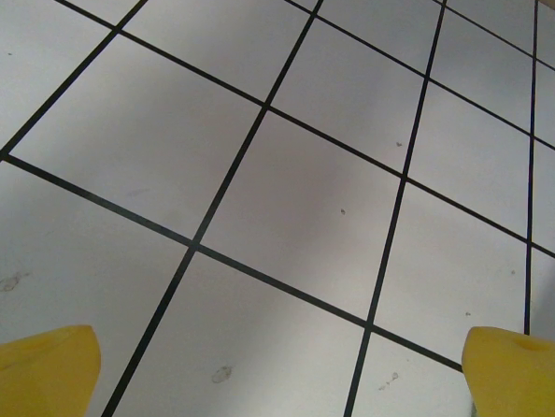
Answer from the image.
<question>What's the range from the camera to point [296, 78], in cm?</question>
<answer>24.6cm.</answer>
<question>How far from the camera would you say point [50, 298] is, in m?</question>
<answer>0.155m.</answer>
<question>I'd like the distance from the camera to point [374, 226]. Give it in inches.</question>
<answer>8.6in.</answer>
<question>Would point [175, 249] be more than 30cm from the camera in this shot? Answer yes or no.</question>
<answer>No.</answer>
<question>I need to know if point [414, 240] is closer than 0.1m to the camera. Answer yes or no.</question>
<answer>No.</answer>
